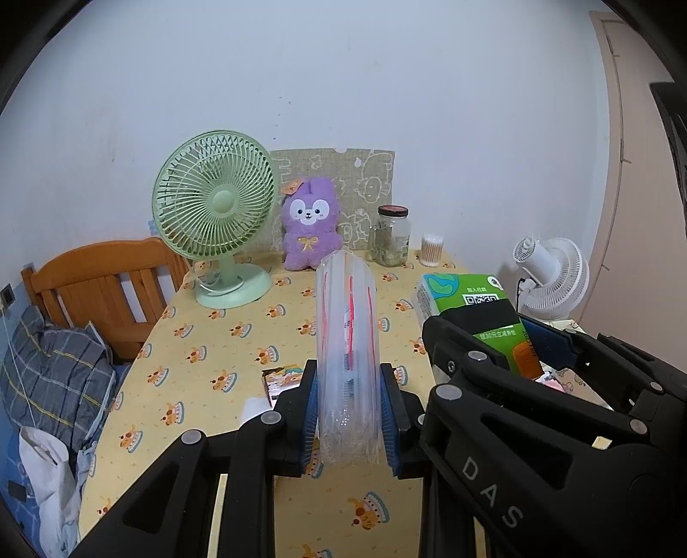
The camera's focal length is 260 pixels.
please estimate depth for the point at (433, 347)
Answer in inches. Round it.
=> 5 inches
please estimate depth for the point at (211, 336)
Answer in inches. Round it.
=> 16 inches
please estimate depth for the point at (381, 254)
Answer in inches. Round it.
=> 25 inches
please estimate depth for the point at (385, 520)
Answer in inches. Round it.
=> 7 inches
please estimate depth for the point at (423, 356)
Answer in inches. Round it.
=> 15 inches
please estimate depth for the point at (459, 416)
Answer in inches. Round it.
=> 2 inches
